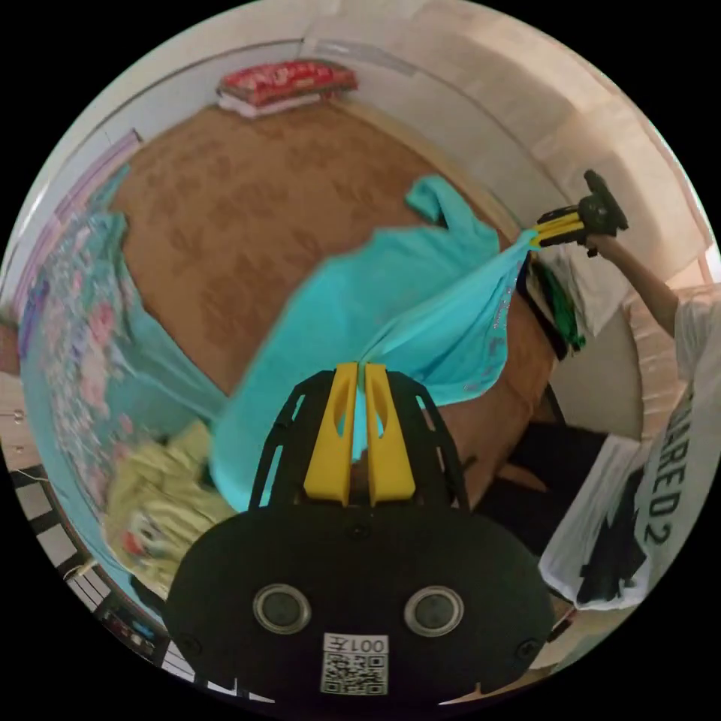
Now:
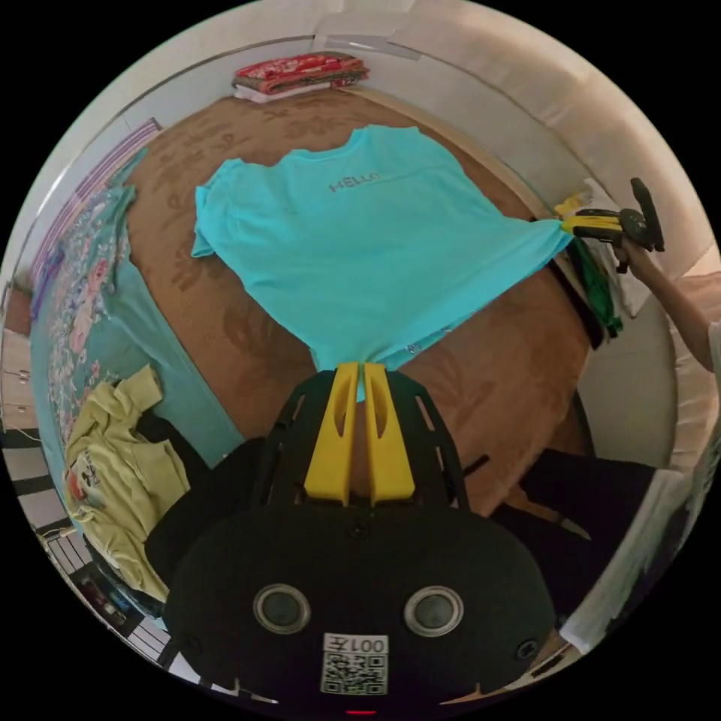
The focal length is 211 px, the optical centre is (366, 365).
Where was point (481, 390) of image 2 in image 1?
[468, 405]
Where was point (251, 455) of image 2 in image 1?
hidden
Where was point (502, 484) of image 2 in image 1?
[487, 468]
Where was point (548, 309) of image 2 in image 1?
[520, 331]
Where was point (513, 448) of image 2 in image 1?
[493, 443]
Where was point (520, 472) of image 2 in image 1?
[500, 459]
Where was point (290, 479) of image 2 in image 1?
on the gripper
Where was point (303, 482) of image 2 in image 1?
on the gripper
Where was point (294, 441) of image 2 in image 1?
on the gripper
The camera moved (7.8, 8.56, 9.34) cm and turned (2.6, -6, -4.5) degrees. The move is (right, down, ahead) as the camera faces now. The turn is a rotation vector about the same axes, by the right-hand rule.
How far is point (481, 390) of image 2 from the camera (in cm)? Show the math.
Same point in image 1: (468, 405)
Lens distortion: too large to triangulate
Depth ≈ 30.2 cm
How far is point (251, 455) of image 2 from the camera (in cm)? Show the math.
Same point in image 1: hidden, so can't triangulate
Depth ≈ 19.8 cm
